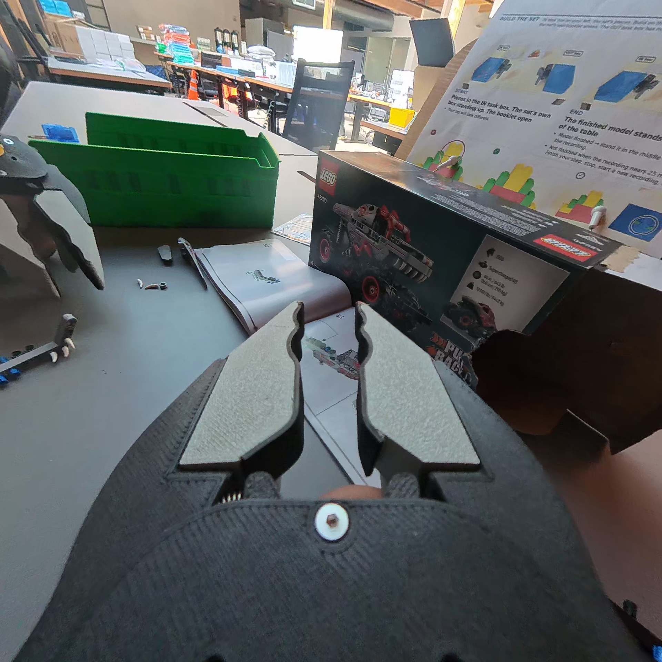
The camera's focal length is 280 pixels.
Estimate the distance between the camera and pixel x=644, y=422. Tell me briefly. Answer: Around 21.2 cm.
Say the depth of pixel x=37, y=225. Tell me briefly. Answer: About 27.4 cm.
Between pixel x=541, y=558 and pixel x=88, y=412, which is further from where the shot was taken? Answer in a sentence. Answer: That's pixel x=88, y=412.
Which object, pixel x=65, y=60 or pixel x=120, y=186, has more distance to the camera? Answer in a sentence. Answer: That would be pixel x=65, y=60.
How far is it from pixel x=541, y=558 over to pixel x=484, y=435? Answer in a sentence. Answer: It comes to 2.5 cm.
camera to pixel x=484, y=435 distance pls
Tell me briefly. Answer: Depth: 7.0 cm.
What's the 3D distance pixel x=644, y=422 to pixel x=37, y=225? Tell me briefly. Answer: Just about 56.0 cm.
